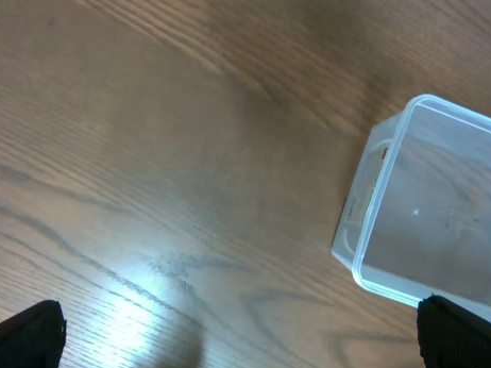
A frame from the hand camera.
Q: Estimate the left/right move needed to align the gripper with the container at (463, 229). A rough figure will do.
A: right by 259 mm
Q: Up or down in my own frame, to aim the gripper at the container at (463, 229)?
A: down
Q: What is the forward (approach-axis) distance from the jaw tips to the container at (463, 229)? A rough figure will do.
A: 287 mm
